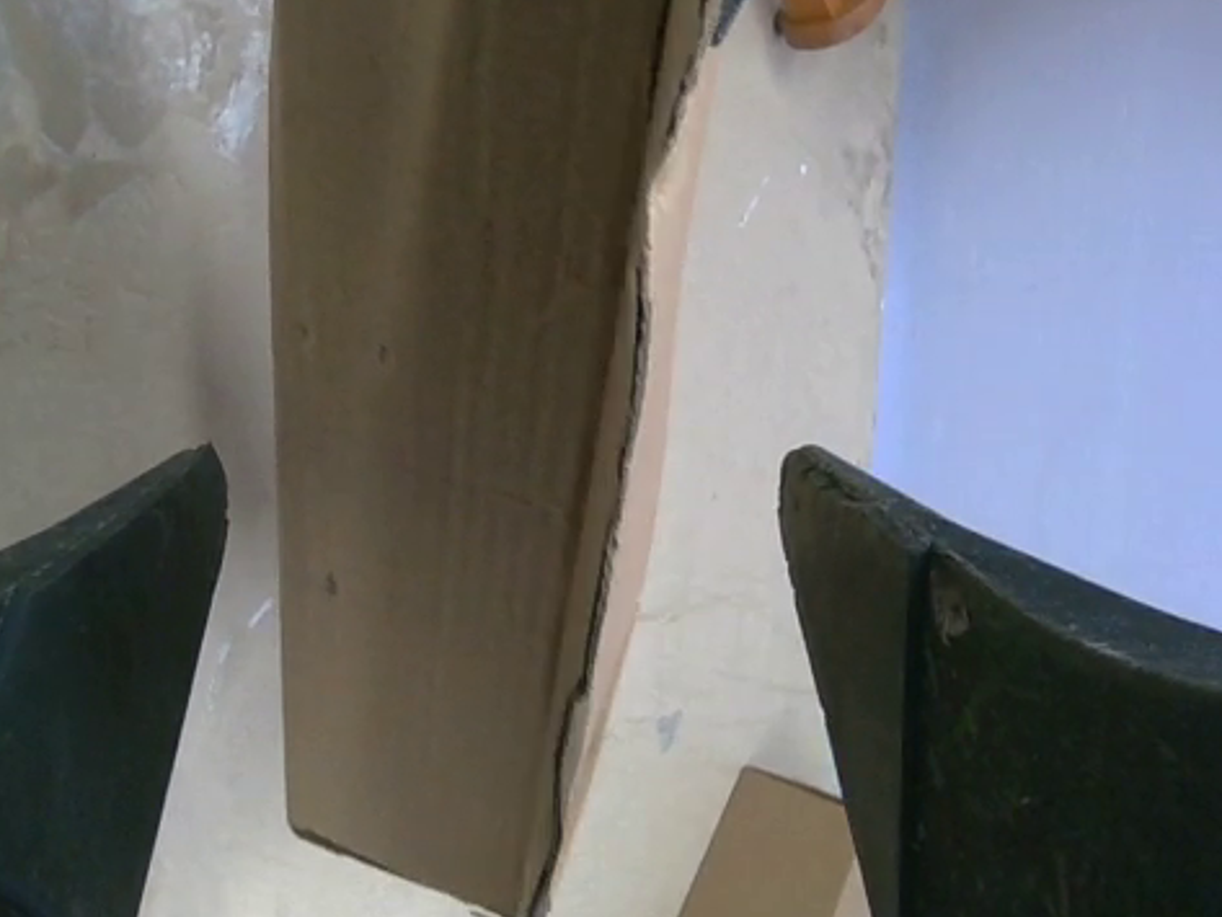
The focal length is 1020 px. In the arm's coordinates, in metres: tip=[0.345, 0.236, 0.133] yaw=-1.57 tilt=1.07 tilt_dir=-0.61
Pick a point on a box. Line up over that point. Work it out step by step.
Box: pixel (458, 293)
Spot straight below the gripper: (109, 392)
Offset right in the image ≈ -0.016 m (measured in the arm's xy plane; from this camera angle, the point appears right of the landing spot)
Offset up in the image ≈ 0.026 m
Image right, in the arm's axes = (cos(yaw), sin(yaw)) = (cos(-1.57), sin(-1.57)) = (0.001, -1.000)
Image up, in the arm's axes = (-sin(yaw), cos(yaw)) = (1.000, 0.001)
Move = offset right × image right + offset up × image up = -0.016 × (0.001, -1.000) + 0.026 × (1.000, 0.001) = (0.026, 0.016) m
Goal = tip + move = (0.345, 0.236) + (0.026, 0.016) = (0.371, 0.252) m
Distance to move = √(0.026² + 0.016²) = 0.031 m
Lined up before moving (within 0.02 m)? 0.031 ≥ 0.02, so no
